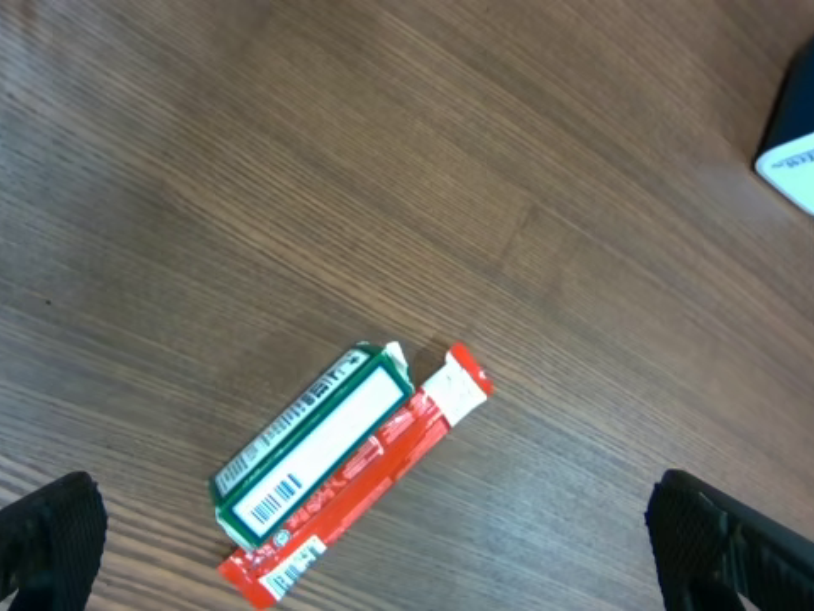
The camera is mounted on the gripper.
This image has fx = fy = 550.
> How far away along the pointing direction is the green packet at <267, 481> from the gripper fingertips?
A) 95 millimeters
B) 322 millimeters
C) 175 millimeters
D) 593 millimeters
A) 95 millimeters
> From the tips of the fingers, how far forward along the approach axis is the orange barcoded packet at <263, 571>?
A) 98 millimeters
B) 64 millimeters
A) 98 millimeters
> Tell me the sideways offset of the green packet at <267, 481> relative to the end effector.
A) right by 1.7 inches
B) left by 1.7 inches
B) left by 1.7 inches
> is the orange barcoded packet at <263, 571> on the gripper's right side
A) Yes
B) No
B) No
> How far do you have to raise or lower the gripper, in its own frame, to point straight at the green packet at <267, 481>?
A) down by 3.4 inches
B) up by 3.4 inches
A) down by 3.4 inches
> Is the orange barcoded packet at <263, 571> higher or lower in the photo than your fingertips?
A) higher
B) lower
B) lower
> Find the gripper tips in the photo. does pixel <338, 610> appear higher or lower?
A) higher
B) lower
B) lower
